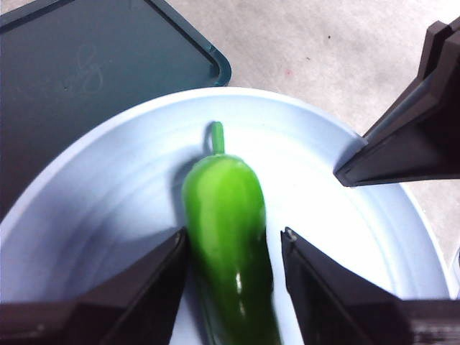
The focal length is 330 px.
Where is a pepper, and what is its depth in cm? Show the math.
Pixel: (226, 215)
Opposite edges: (189, 240), (265, 231)
Apparent size = sqrt((265 - 189)^2 + (240 - 231)^2) = 77 px
True size: about 2.9 cm
Depth = focal length * true size / apparent size = 330 * 2.9 / 77 = 12.4 cm
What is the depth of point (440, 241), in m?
0.335
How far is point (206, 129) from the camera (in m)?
0.150
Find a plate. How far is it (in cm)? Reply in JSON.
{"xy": [108, 201], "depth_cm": 13.6}
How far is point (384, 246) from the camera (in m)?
0.171
